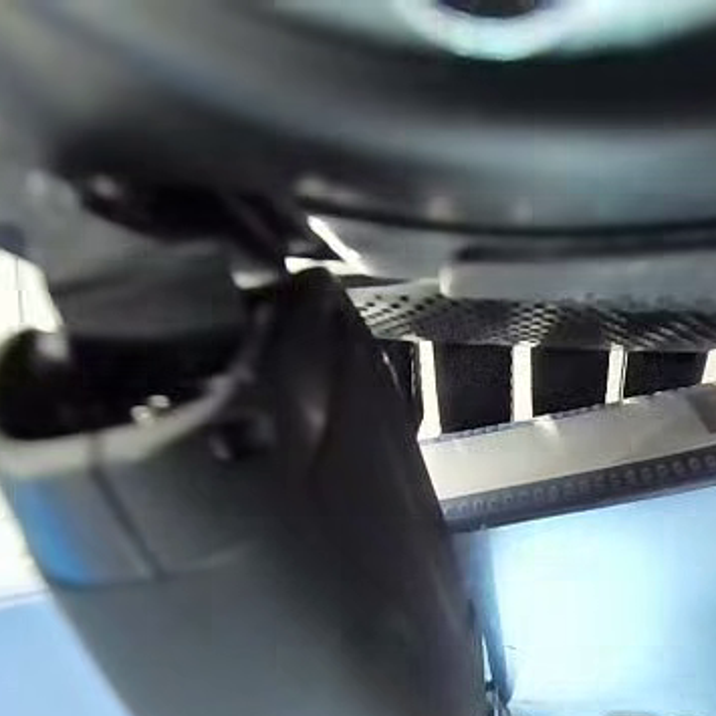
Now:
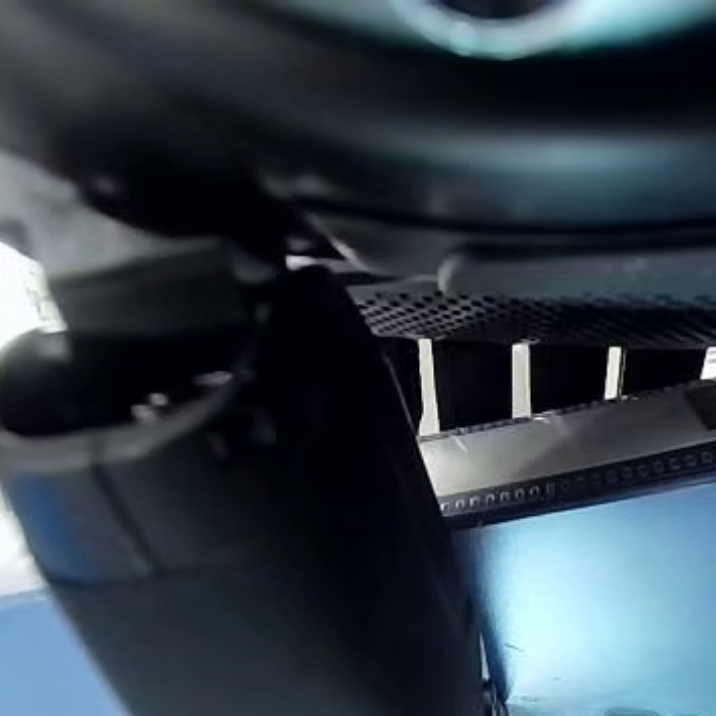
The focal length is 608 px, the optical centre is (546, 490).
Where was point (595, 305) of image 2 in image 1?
on the gripper
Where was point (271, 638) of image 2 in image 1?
on the gripper
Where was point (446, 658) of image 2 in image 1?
on the gripper
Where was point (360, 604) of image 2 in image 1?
on the gripper
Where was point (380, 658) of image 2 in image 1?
on the gripper
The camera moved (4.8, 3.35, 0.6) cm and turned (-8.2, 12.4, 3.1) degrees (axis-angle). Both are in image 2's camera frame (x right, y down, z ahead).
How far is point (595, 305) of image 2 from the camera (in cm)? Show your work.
Match in image 1: it moves with the camera, so can't triangulate
Depth by eye ≈ 7.0 cm
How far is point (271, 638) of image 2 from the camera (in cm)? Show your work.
Match in image 1: it moves with the camera, so can't triangulate
Depth by eye ≈ 5.7 cm
